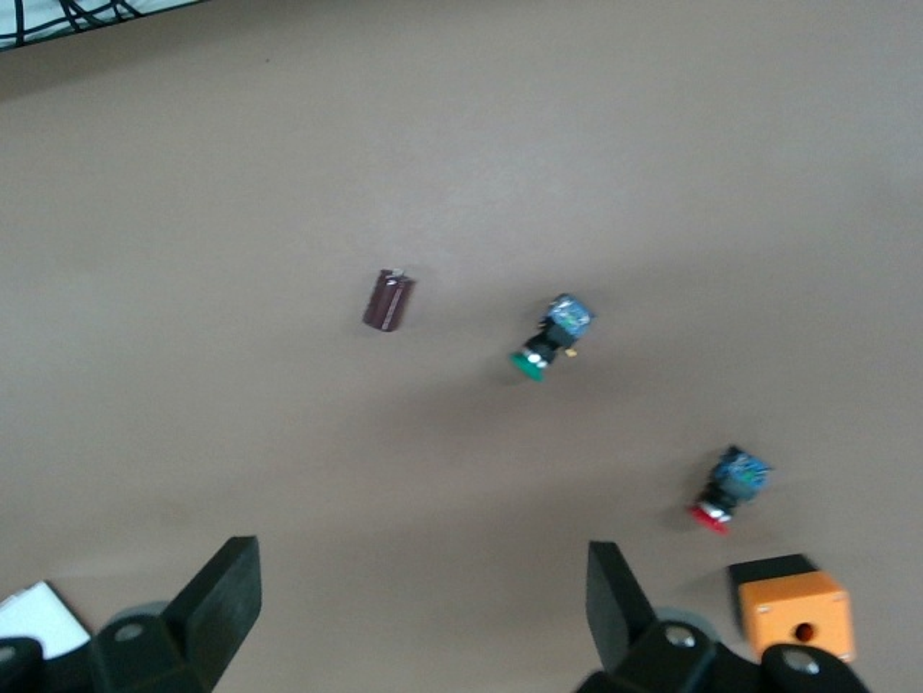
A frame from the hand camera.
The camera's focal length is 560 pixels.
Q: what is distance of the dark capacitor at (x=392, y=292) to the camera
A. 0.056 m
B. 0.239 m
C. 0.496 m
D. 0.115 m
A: C. 0.496 m
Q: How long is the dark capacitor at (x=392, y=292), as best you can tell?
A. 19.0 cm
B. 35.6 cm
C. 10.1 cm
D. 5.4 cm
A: D. 5.4 cm
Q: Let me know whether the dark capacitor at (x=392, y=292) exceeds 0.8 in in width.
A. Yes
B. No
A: A. Yes
